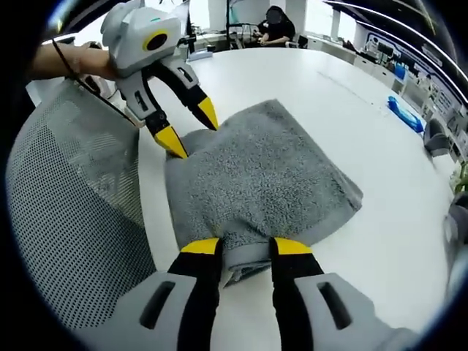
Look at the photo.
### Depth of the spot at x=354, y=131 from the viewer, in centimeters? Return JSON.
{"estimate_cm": 22.6}

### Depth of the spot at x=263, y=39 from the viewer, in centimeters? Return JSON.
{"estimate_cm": 159.8}

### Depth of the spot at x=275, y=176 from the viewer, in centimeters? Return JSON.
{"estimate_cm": 14.3}

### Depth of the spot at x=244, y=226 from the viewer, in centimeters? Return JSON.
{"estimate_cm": 12.0}

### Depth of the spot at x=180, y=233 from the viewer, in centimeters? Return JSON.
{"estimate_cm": 13.2}

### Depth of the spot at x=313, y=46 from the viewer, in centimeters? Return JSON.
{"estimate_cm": 217.1}

